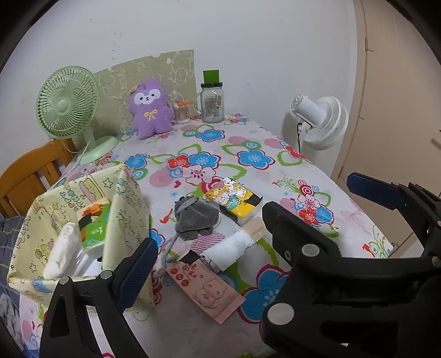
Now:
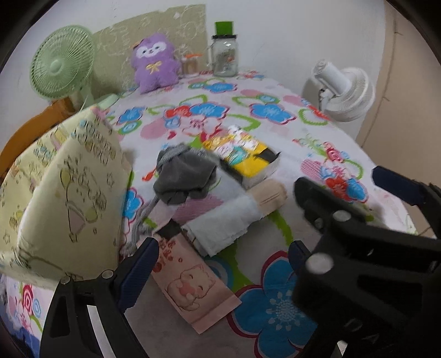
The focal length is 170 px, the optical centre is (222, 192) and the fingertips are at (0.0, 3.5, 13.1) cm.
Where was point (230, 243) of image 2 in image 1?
[233, 262]
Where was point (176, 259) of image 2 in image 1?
[198, 276]
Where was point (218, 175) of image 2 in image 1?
[219, 217]
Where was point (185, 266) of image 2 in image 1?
[205, 279]
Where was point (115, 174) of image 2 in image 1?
[143, 219]
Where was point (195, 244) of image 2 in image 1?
[211, 265]
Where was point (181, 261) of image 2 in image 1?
[202, 277]
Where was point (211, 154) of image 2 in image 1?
[213, 202]
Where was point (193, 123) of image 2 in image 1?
[193, 174]
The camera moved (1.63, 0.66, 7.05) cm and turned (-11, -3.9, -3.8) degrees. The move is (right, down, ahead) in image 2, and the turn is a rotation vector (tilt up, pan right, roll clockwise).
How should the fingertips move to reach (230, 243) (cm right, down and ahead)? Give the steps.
In image 1: (233, 262)
Lens distortion: too large to triangulate
Estimated depth ≈ 12.0 cm
Right of the camera = (x − centre x) × depth / focal length = (230 − 222) × 12.0 / 170 = 0.6 cm
Down from the camera = (y − centre y) × depth / focal length = (243 − 192) × 12.0 / 170 = 3.6 cm
From the fingertips = (right, down, depth) − fingertips = (0.6, 3.6, 12.0) − (0.0, 3.5, 13.1) = (0.6, 0.1, -1.1) cm
Is that point where the fingertips would close? yes
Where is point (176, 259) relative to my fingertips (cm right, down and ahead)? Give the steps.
In image 1: (198, 276)
Lens distortion: small
With the camera's turn undone = (198, 276) rotated by (11, 3.9, 3.8) degrees = (207, 237)
Disparity in x = 207 − 176 = 31 px
Pixels from centre = 207 − 222 = -15 px
Depth = (focal length × move right − pixels from centre × move ahead) / disparity = (170 × 1.63 − (-15) × 7.05) / 31 = (277.1 − (-105.75)) / 31 = 382.85 / 31 = 12.4 cm
Right of the camera ≈ -3.6 cm
Down from the camera ≈ 5.3 cm
From the fingertips = (right, down, depth) − fingertips = (-3.6, 5.3, 12.4) − (0.0, 3.5, 13.1) = (-3.6, 1.8, -0.7) cm
Is that point where the fingertips would close? maybe
